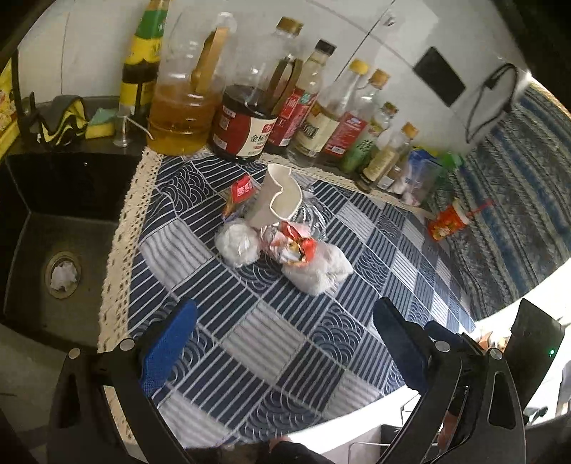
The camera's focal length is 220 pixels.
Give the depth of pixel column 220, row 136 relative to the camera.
around 32.2 cm
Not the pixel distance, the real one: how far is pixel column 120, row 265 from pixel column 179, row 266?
around 7.2 cm
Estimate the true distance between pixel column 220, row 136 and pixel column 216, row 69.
around 11.8 cm
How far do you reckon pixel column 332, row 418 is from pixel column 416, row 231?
around 49.8 cm
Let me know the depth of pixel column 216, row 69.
around 22.3 cm
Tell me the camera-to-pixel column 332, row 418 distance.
around 20.1 cm
